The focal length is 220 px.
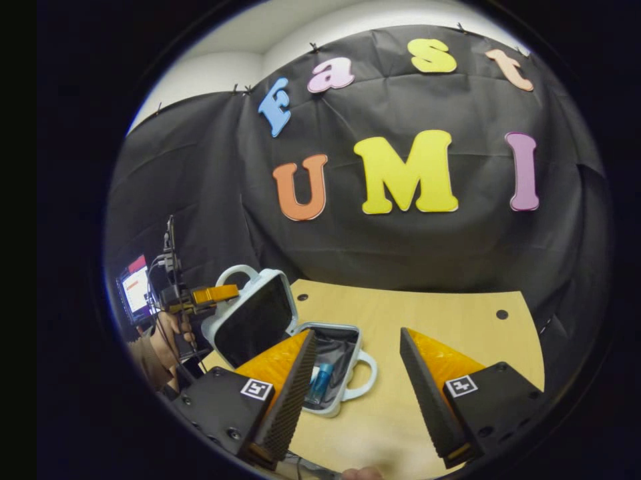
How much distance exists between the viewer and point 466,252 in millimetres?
620

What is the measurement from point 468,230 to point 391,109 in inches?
23.25

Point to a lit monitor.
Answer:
[133,293]

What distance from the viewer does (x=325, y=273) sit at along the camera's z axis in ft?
3.43

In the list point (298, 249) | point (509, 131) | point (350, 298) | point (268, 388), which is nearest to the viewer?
point (268, 388)

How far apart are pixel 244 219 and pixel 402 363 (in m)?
1.30

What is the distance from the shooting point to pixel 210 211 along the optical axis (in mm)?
1197

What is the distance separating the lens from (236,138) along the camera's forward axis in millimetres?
1213

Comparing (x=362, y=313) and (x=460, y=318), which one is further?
(x=362, y=313)

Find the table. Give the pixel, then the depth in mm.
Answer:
[444,320], 560 mm

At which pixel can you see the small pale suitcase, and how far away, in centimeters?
(345,331), 56.4 centimeters

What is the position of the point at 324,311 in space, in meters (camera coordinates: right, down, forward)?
(0.007, 0.323, 0.793)

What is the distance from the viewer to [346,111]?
72.7 cm

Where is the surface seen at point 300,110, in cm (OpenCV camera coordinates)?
(-13.9, -74.1, 87.3)

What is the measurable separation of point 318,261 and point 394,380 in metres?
0.74

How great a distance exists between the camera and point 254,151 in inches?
44.74

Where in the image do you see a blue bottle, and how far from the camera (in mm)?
(319, 383), 432 mm

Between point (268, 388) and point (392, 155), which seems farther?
point (392, 155)

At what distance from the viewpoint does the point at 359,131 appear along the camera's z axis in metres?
0.72

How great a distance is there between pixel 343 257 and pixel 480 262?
1.931 feet

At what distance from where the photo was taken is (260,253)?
135.7 cm
